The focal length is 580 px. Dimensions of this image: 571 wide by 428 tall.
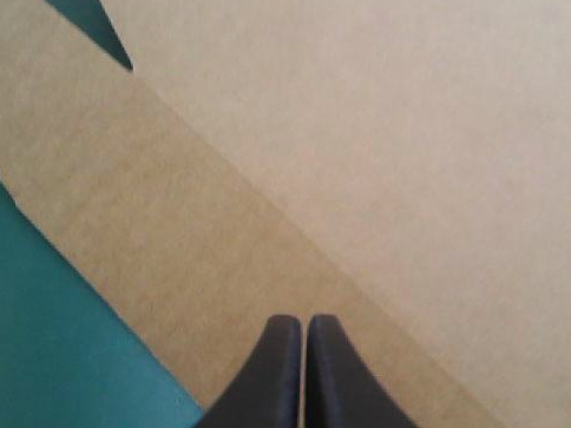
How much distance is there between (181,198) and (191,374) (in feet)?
0.29

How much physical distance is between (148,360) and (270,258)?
0.250 feet

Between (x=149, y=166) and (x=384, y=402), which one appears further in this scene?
(x=149, y=166)

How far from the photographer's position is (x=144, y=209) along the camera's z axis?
301mm

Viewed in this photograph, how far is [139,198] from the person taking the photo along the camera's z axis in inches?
11.93

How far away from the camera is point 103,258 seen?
0.30 metres

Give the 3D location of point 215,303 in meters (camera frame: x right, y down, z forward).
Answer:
(-0.034, 0.044, 0.284)

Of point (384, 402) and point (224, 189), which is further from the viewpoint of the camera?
point (224, 189)

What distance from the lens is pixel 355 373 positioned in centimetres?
9.4

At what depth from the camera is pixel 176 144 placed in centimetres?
31.1

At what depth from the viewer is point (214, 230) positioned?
295 millimetres

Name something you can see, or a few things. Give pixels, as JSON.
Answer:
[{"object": "broad lid panel", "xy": [415, 124]}]

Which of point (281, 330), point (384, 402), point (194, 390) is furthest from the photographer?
point (194, 390)

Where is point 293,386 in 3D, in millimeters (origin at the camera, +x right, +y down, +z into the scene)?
(1, 27, 92)

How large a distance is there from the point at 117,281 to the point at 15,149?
0.307 ft

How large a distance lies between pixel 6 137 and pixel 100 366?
0.13 meters

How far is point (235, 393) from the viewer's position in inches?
3.45

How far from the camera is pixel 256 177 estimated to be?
0.30 meters
